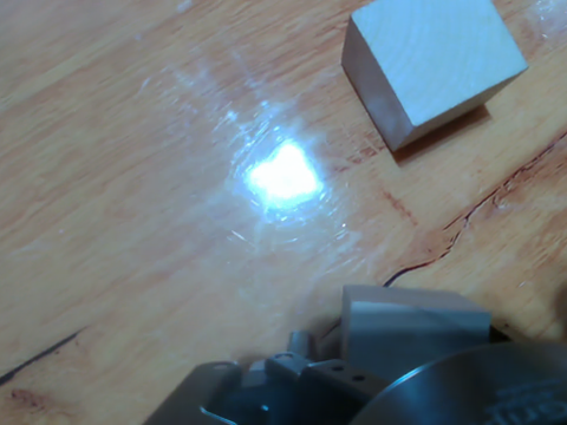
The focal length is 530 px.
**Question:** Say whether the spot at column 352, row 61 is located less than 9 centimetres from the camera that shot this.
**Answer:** nope

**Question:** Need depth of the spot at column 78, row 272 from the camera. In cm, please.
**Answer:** Roughly 24.3 centimetres.

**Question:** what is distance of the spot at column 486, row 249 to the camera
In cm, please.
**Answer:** It's about 23.9 centimetres away.

